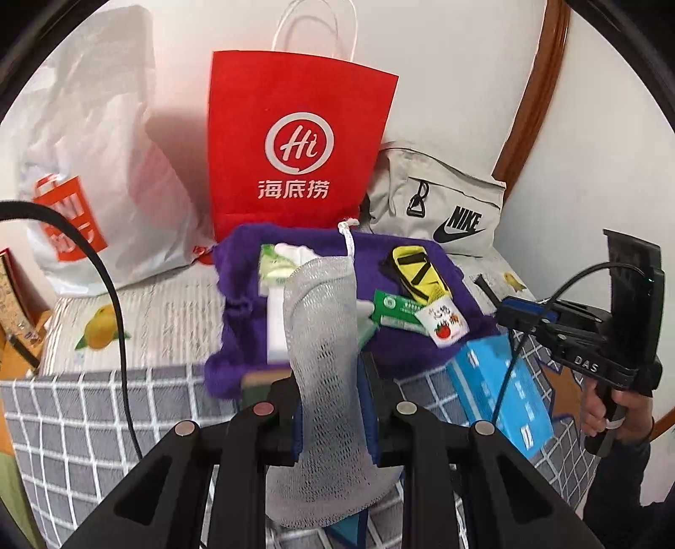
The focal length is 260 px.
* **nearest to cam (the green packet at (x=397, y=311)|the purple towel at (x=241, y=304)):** the purple towel
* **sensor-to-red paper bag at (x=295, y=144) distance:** 276 millimetres
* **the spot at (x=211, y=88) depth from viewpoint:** 189 millimetres
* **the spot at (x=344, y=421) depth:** 111 millimetres
